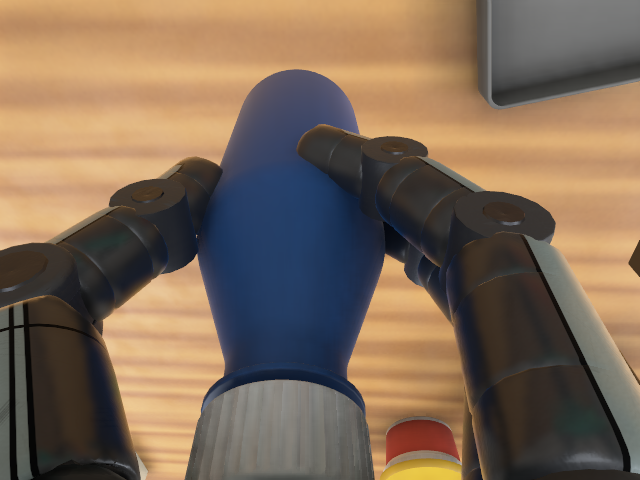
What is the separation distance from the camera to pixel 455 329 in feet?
0.219

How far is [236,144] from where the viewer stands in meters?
0.134

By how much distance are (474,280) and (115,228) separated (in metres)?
0.075

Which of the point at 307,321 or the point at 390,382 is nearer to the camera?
the point at 307,321

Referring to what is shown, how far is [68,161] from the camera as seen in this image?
35.3 cm

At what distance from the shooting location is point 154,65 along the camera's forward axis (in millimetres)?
303

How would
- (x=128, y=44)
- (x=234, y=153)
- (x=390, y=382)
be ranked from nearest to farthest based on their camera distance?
(x=234, y=153)
(x=128, y=44)
(x=390, y=382)

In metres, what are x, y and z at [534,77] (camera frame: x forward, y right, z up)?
(0.291, 0.149, 0.113)

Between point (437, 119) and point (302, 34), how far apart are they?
0.116 metres

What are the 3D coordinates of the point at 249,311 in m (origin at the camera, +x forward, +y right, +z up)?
(0.087, -0.015, -0.015)

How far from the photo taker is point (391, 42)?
286 millimetres

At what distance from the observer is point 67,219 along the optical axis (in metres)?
0.390

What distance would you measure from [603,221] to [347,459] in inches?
15.15

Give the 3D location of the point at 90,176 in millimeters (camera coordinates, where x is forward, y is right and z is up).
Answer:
(361, -198, 55)

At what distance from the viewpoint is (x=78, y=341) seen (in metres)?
0.069

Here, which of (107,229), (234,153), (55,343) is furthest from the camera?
(234,153)

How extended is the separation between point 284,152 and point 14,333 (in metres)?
0.073

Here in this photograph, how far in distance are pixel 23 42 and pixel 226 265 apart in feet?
1.025

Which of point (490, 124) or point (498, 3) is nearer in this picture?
point (498, 3)

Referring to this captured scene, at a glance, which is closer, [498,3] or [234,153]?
[234,153]

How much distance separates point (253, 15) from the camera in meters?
0.280

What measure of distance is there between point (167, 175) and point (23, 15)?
27.4 centimetres

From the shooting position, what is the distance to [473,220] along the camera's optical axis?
7.4 cm
